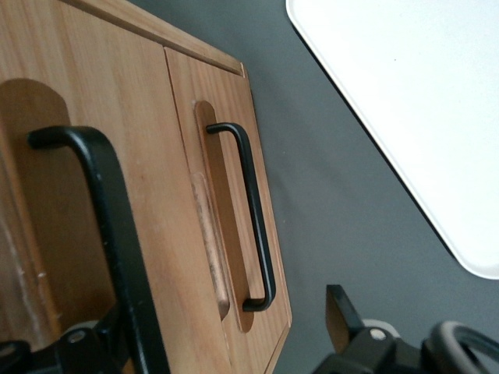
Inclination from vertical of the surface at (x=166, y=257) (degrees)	3
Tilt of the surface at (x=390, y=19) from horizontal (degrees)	1
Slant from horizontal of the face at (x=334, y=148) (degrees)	0
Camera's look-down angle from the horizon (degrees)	65
